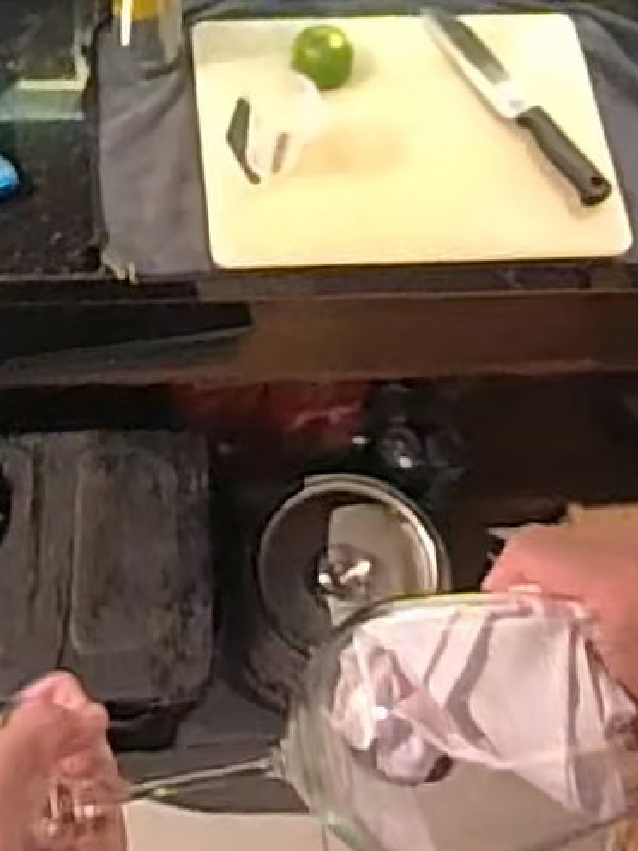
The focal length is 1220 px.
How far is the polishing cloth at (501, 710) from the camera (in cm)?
43.3
